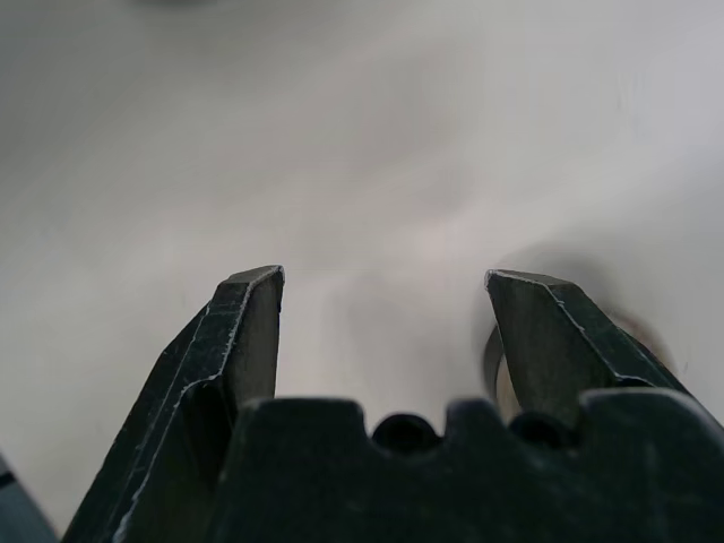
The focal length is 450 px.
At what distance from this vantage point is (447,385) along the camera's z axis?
0.139m

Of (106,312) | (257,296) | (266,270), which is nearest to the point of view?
(257,296)

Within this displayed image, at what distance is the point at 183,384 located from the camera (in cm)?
6.1

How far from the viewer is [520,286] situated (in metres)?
0.092

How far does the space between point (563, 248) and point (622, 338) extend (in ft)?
0.264

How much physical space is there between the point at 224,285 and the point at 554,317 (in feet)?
0.189

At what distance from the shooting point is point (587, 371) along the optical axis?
2.64 inches

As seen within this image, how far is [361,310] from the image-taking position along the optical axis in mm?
138

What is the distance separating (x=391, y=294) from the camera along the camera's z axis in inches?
5.50

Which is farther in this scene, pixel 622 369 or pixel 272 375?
pixel 272 375

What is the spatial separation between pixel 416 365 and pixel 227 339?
0.083 m

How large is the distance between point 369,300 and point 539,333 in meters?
0.064

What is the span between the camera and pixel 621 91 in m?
0.145

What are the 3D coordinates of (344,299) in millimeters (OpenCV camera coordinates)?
(-4, 9, 138)

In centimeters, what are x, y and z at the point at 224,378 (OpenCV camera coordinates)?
(-1.8, 1.5, 6.2)

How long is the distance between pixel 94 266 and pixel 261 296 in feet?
0.272

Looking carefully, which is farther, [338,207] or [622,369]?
[338,207]

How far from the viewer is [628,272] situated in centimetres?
14.2

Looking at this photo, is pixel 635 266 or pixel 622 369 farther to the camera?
pixel 635 266

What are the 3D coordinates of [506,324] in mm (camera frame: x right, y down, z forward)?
(38, 14, 113)

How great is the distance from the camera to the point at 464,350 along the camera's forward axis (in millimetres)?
140

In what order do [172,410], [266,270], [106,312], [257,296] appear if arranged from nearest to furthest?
[172,410] → [257,296] → [266,270] → [106,312]
